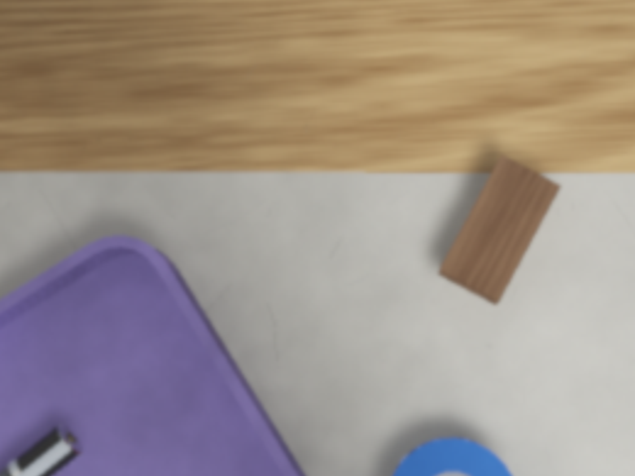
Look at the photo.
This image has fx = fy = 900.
Point (125,286) lies at roughly 47cm from the camera.
Point (101,396) is at a depth of 46cm.
The block located at (499,230) lies at roughly 43cm from the camera.
